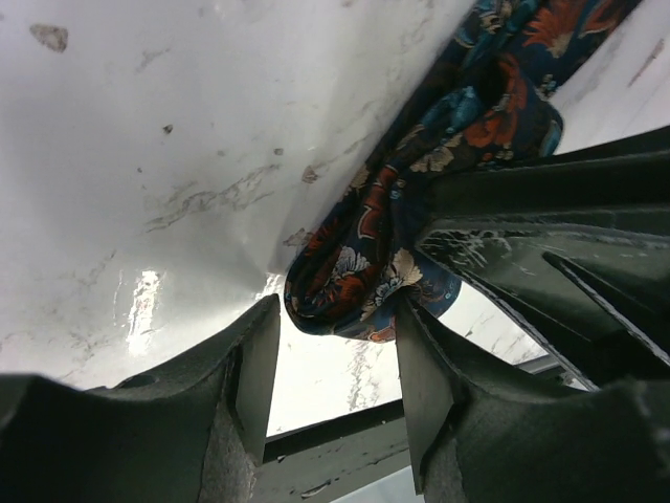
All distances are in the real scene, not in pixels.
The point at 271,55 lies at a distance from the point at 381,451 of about 34cm.
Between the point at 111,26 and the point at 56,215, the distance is 5cm.
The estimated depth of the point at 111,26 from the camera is 8cm.
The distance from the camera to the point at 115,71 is 9cm.
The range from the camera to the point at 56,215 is 10cm.
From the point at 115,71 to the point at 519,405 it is 10cm.
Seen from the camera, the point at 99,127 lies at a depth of 9cm.
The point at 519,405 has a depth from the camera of 5cm.
